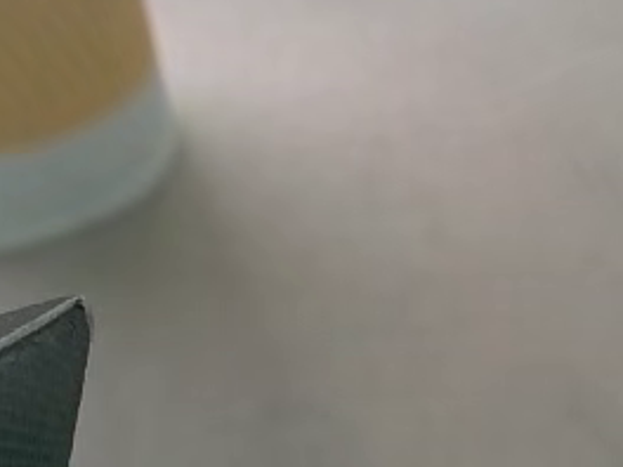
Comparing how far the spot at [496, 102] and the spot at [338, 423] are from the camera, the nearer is the spot at [338, 423].
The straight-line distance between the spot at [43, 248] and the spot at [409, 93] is 3.6 inches.
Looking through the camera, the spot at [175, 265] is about 6.6 inches away.
